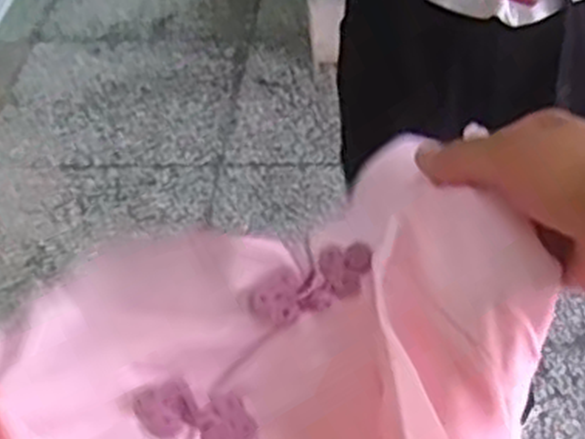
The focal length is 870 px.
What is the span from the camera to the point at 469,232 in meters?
0.375

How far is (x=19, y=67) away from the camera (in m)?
2.393

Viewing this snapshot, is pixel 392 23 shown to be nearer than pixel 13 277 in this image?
Yes

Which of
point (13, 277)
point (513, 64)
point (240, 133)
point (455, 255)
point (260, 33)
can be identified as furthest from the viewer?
point (260, 33)

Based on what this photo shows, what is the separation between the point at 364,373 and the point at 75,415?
0.397 feet

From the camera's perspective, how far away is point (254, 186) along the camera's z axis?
2.015m

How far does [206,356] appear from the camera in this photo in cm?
39.0

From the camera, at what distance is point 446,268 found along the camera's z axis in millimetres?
373

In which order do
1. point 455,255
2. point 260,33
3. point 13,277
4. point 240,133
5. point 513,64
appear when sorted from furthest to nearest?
point 260,33 → point 240,133 → point 13,277 → point 513,64 → point 455,255

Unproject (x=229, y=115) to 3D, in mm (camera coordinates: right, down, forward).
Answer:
(-148, -253, 2189)

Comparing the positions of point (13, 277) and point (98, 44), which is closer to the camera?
point (13, 277)

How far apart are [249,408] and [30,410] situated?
9.0cm

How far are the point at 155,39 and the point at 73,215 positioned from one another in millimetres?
685

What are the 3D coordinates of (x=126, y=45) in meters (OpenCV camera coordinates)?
(-0.438, -0.464, 2.457)

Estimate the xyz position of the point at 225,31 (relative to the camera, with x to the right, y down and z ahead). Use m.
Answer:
(-0.177, -0.511, 2.460)

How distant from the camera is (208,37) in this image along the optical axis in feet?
8.028

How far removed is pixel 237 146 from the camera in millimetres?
2103

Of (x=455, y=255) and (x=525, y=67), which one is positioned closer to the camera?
(x=455, y=255)

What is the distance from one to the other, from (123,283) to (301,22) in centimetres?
206.3

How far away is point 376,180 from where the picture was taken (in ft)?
1.397

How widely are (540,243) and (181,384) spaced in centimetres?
16.8

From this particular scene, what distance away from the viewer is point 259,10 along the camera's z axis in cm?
249.6

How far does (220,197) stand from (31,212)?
40.8 cm
